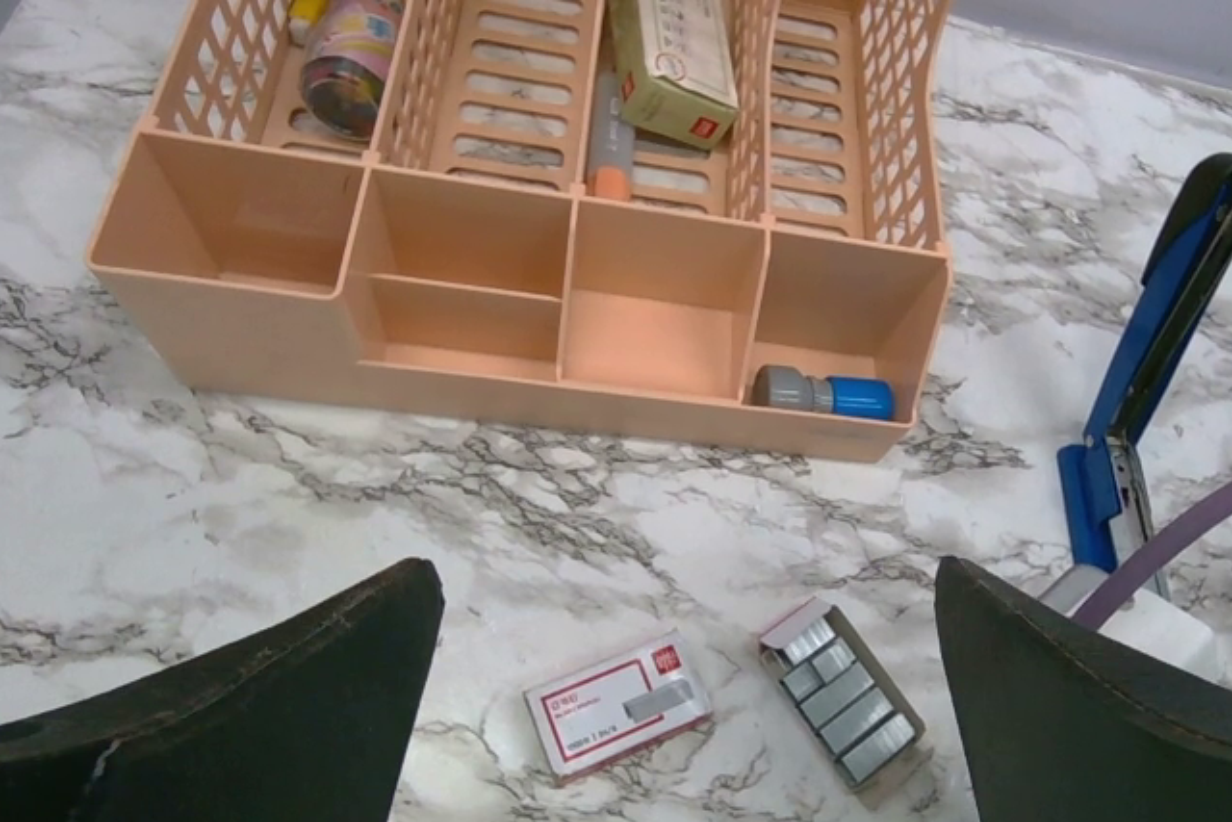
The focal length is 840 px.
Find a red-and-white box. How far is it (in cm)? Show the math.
Pixel: (630, 701)
Opposite edges: (541, 738), (693, 674)
Span in the image = √((693 - 541)² + (738 - 674)²) = 165 px
Real span ≈ 6.5 cm
Distance from the camera = focal length × real span / span in the image = 840 × 6.5 / 165 = 33.1 cm
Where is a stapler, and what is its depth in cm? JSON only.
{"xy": [1225, 191], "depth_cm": 35.0}
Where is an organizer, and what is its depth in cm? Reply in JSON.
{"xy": [283, 222], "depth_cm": 35.5}
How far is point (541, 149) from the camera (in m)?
0.451
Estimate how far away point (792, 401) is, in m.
0.387
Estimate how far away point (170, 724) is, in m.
0.077
